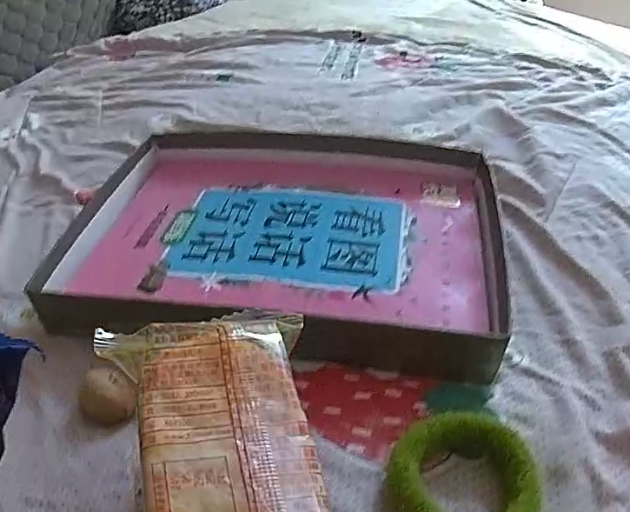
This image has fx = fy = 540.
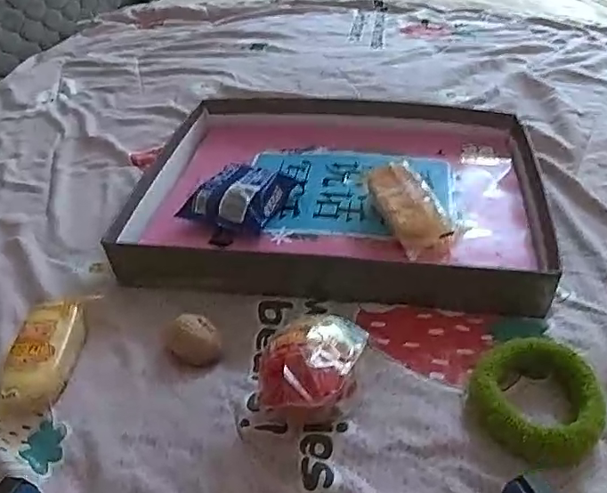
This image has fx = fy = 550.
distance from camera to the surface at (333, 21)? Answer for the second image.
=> The camera is 802 mm from the surface at (333, 21).
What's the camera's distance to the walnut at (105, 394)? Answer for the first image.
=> 272 mm, roughly.
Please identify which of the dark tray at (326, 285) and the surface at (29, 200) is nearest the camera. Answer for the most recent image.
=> The dark tray at (326, 285) is closest.
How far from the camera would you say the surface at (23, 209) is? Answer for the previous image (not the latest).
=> It's roughly 469 mm from the lens.
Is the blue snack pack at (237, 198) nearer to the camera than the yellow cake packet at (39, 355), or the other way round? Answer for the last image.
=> That would be the yellow cake packet.
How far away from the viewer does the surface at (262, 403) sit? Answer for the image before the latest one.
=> Looks like 113 mm.
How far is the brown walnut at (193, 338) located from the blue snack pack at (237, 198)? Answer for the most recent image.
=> That's roughly 123 mm.
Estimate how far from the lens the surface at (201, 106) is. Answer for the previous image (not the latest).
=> It's roughly 604 mm from the lens.
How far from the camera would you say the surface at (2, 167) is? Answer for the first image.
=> Around 550 mm.
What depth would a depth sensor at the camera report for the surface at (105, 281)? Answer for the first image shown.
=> Somewhere near 367 mm.
